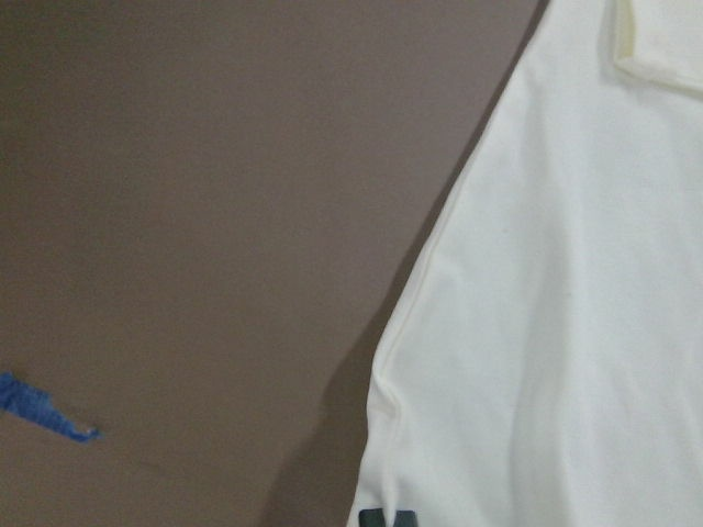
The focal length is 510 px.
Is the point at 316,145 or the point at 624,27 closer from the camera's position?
the point at 316,145

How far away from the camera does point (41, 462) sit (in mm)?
168

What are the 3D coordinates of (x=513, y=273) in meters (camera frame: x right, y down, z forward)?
(0.065, 0.003, 0.207)

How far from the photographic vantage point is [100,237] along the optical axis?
176mm

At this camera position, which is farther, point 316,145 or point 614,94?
point 614,94

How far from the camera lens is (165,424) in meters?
0.176

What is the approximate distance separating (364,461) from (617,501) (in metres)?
0.114

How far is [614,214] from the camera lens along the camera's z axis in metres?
0.221

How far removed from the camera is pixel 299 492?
184mm

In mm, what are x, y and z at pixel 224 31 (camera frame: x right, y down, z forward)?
(-47, -87, 190)

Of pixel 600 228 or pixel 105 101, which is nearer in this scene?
pixel 105 101

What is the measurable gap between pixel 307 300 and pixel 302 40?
0.326 feet

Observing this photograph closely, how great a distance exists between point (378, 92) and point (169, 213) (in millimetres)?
92

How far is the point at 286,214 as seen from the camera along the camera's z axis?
19.0cm

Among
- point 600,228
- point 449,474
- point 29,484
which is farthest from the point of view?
point 600,228

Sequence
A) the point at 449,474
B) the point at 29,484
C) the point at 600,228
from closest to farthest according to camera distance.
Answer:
the point at 29,484 < the point at 449,474 < the point at 600,228

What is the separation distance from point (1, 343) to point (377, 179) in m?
0.142

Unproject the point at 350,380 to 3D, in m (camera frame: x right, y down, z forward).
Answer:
(0.000, 0.043, 0.191)

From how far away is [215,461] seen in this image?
0.587 feet

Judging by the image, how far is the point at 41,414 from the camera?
0.553 feet

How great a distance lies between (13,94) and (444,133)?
156 millimetres

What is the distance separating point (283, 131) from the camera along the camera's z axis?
192mm

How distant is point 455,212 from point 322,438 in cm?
10.1
